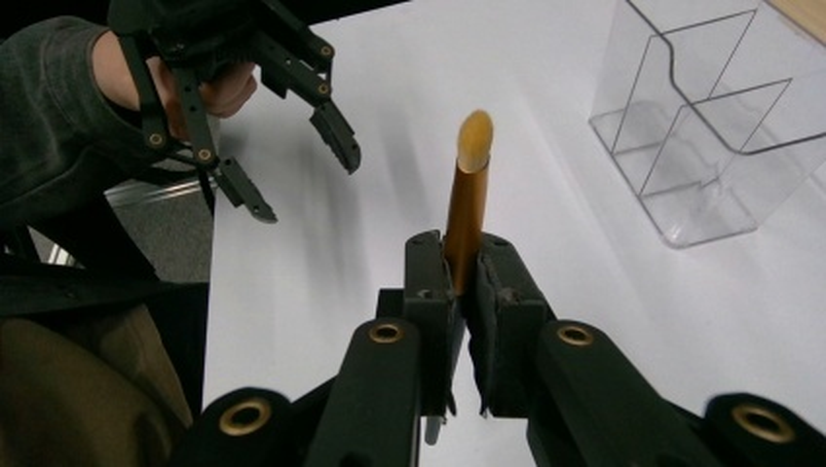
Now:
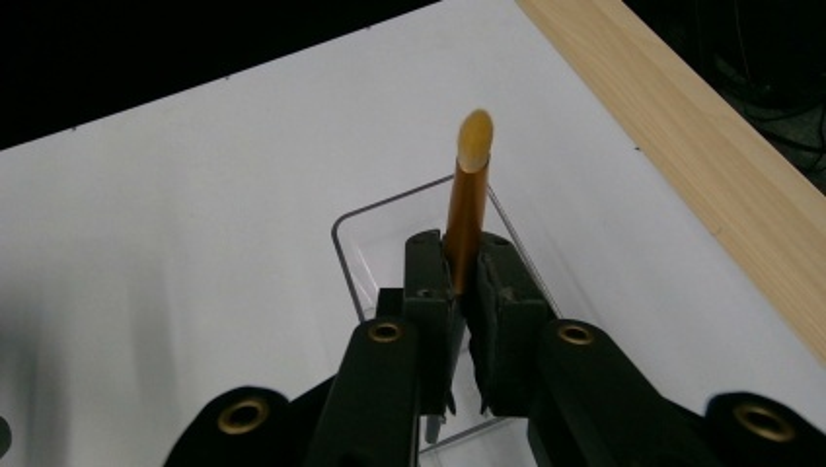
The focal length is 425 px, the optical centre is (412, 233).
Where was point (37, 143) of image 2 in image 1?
[314, 25]
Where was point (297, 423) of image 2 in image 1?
on the gripper
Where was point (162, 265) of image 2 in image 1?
[415, 95]
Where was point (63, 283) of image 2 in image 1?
[343, 102]
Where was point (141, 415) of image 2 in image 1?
[411, 174]
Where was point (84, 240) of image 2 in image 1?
[355, 80]
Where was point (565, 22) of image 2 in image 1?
out of view
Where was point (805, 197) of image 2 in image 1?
out of view
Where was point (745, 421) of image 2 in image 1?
on the gripper
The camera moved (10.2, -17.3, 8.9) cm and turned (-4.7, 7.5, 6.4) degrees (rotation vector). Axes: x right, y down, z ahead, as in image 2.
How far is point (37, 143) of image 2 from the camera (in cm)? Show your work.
In image 1: (314, 25)
Lens distortion: small
With the camera's turn undone = (314, 25) rotated by (4.7, -7.5, -6.4) degrees = (220, -14)
Parallax in x = 220 - 37 = 183 px
Pixels from centre = 220 - 412 = -192 px
Depth = (focal length * move right - pixels from centre * move ahead) / parallax = (425 * 10.2 - (-192) * 8.9) / 183 = (4335 - (-1708.8)) / 183 = 6043.8 / 183 = 33.0 cm
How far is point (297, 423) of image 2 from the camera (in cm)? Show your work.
In image 1: it moves with the camera, so can't triangulate
Depth ~ 5.9 cm
